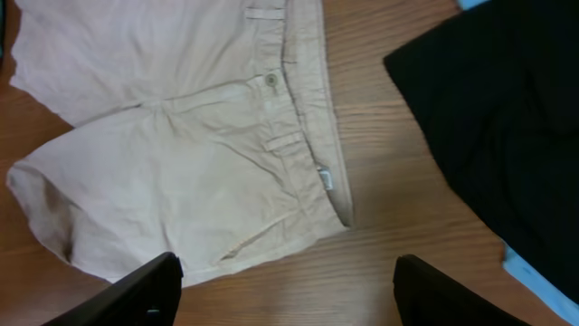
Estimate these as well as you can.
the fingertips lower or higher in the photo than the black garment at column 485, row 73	lower
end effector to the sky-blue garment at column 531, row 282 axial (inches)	7.1
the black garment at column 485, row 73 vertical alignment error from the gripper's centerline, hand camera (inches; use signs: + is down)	-1.0
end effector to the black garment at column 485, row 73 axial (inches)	10.8
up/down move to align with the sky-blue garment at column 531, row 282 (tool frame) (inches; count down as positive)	+7.8
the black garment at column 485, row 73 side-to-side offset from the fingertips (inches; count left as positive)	-8.9
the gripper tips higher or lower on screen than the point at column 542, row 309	higher
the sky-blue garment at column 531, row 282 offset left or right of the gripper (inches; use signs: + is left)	-11.2
